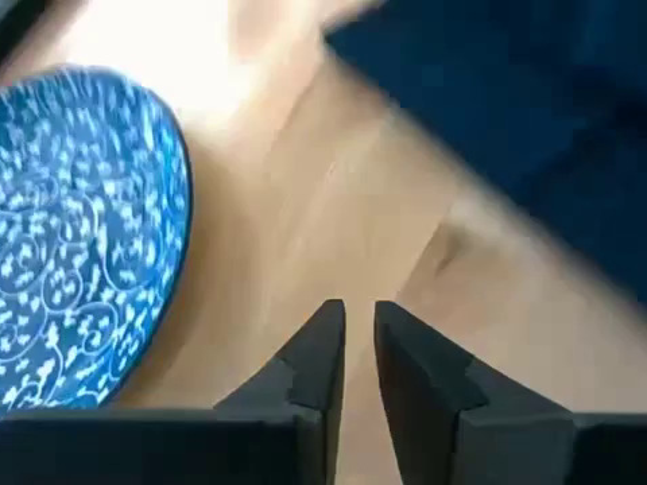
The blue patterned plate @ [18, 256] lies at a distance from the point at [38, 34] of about 182 millimetres.
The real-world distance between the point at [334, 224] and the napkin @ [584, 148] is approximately 104 millimetres.
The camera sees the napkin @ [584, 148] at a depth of 174 millimetres.
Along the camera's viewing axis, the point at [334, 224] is 192 millimetres out.
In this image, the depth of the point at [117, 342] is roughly 183 millimetres.
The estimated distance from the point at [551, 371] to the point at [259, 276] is 119 millimetres.
